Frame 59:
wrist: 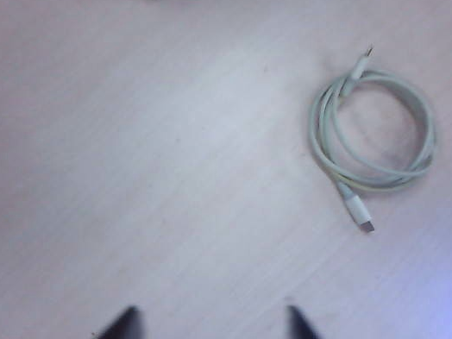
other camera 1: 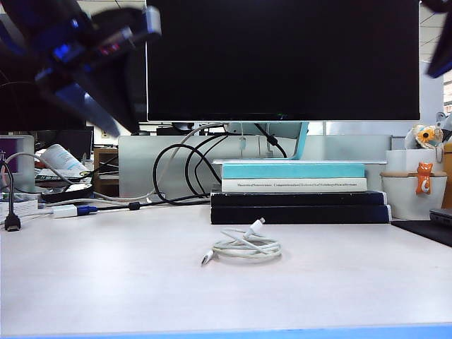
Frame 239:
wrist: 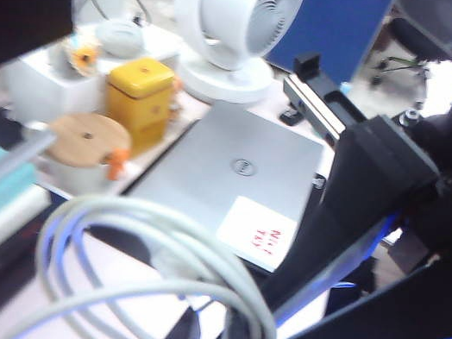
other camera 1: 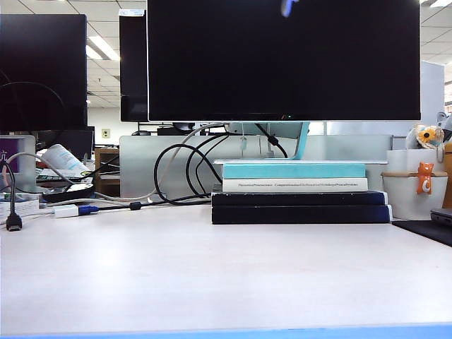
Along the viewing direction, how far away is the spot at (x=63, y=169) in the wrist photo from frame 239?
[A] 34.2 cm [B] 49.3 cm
B
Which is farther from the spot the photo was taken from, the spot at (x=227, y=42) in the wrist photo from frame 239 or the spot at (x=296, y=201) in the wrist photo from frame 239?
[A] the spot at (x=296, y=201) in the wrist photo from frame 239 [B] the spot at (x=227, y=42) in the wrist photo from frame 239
B
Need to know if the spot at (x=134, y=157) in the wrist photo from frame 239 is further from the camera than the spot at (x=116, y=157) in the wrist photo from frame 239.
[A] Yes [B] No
A
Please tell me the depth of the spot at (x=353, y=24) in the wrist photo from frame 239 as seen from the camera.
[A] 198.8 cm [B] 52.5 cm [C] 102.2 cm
A
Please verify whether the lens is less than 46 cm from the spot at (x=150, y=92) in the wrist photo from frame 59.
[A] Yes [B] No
A
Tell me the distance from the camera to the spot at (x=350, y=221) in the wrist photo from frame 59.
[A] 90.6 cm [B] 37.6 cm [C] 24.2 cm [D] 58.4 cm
C
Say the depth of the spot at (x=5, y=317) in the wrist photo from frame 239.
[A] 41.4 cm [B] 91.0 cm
A
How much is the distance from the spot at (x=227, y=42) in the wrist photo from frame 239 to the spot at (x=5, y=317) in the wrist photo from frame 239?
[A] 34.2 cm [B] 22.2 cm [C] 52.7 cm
C
